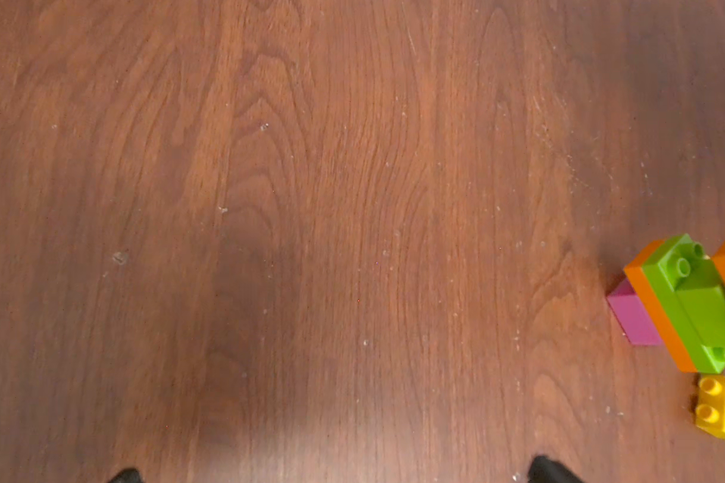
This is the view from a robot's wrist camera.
**Question:** To centre the lime green brick at (x=690, y=303) by trimming the frame, which side should I trim, right or left?
[A] right [B] left
**Answer:** B

**Question:** If the image is split into two equal columns numbered 0 and 1 from the right, which holds the lime green brick at (x=690, y=303), column 1 or column 0?
[A] column 1 [B] column 0
**Answer:** B

